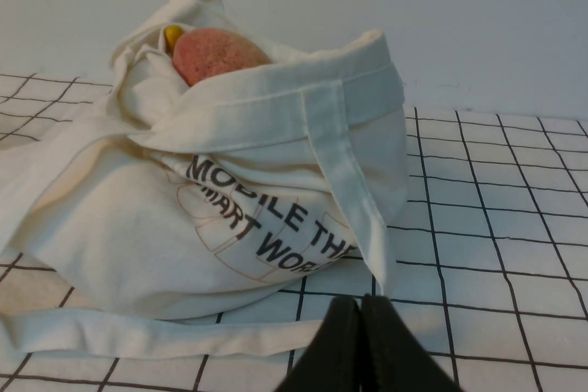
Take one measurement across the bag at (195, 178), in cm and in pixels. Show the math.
Physical size ≈ 19.8 cm
Endpoints: (13, 178), (406, 178)
Apparent size = 406 - 13 = 393 px
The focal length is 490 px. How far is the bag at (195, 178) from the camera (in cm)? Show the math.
Depth = focal length * physical size / apparent size = 490 * 19.8 / 393 = 24.7 cm
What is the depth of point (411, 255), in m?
0.345
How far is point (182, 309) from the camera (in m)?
0.260
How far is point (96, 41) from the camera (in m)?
0.527
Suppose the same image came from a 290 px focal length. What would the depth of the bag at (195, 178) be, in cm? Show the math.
Depth = focal length * physical size / apparent size = 290 * 19.8 / 393 = 14.6 cm
